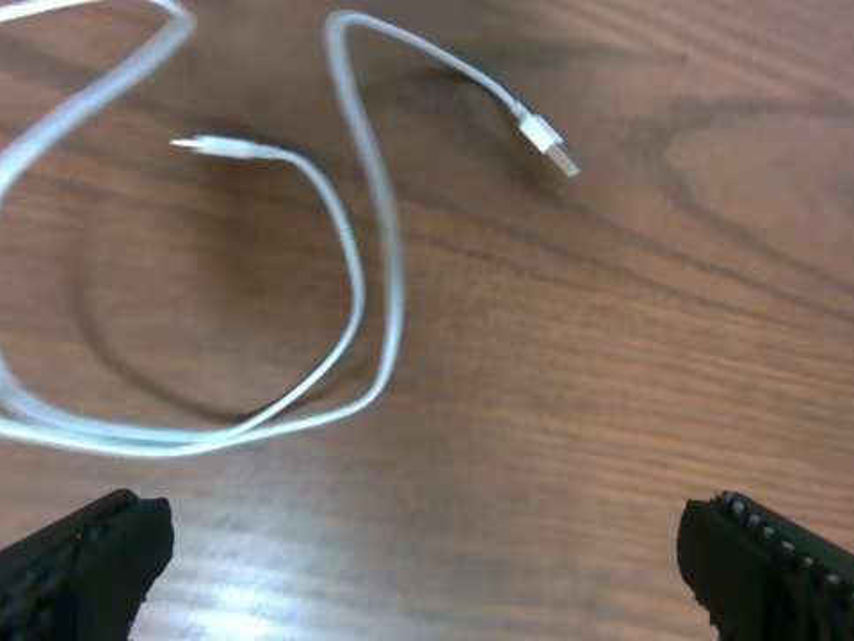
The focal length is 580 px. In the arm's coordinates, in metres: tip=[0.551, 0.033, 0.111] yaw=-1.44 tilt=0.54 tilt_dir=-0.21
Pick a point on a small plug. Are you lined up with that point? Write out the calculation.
Small plug: pixel (538, 130)
Spot straight below the gripper: (362, 429)
Offset right in the image ≈ 0.065 m
Offset up in the image ≈ 0.112 m
Image right, in the arm's axes = (cos(yaw), sin(yaw)) = (cos(-1.44), sin(-1.44)) = (0.130, -0.991)
Image up, in the arm's axes = (-sin(yaw), cos(yaw)) = (0.991, 0.130)
Move = offset right * image right + offset up * image up = 0.065 * (0.130, -0.991) + 0.112 * (0.991, 0.130) = (0.119, -0.050) m
New position = tip + move = (0.551, 0.033) + (0.119, -0.050) = (0.670, -0.017) m
Distance to move = sqrt(0.119^2 + (-0.050)^2) = 0.129 m
Lined up (within 0.02 m)? 0.129 >= 0.02, so no
